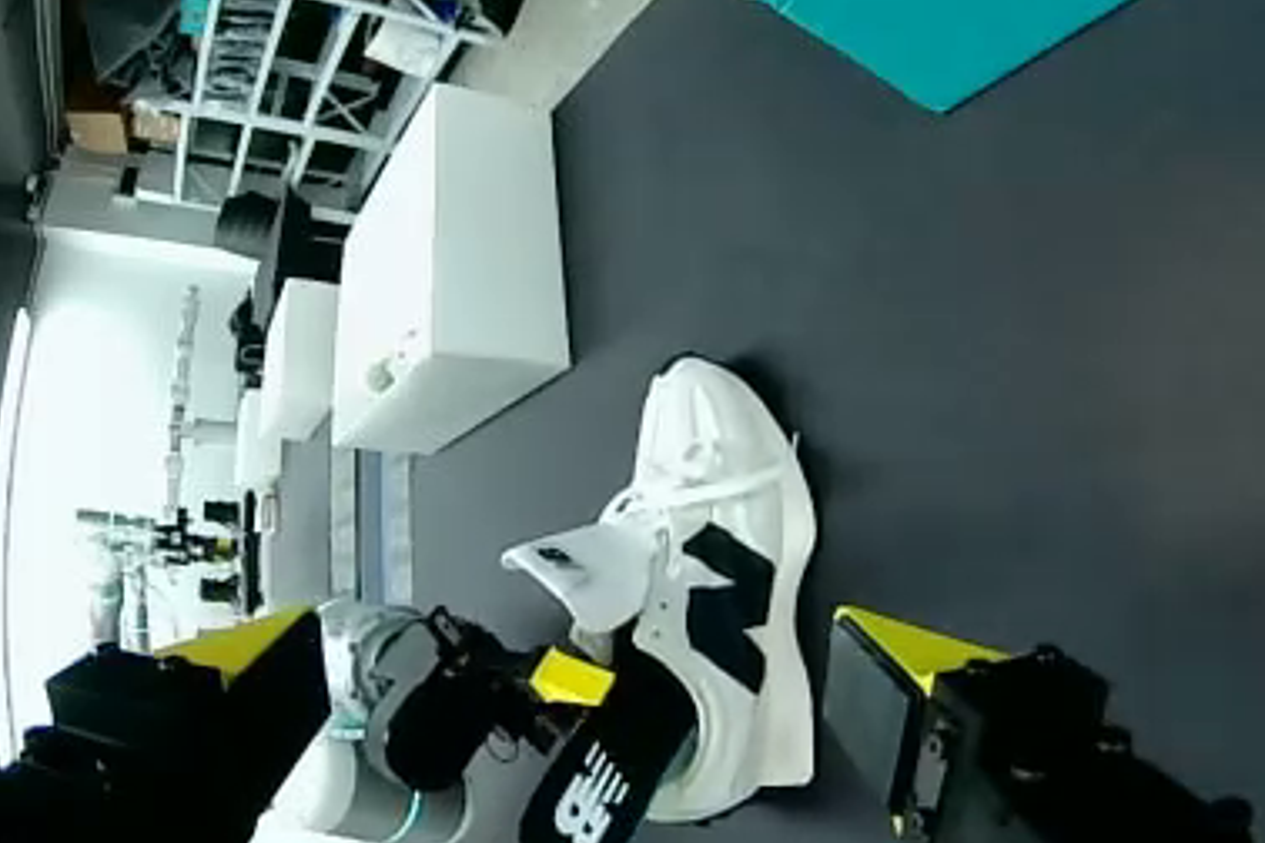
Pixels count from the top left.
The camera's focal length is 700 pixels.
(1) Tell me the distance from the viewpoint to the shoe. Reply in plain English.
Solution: Estimated at 0.379 meters.
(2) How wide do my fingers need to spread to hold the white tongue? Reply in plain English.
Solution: I'd say 0.059 meters.
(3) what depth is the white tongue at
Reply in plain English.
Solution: 0.355 meters or so.
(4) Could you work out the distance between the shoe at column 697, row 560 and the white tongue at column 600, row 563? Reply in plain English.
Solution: About 0.060 meters, straight-line.
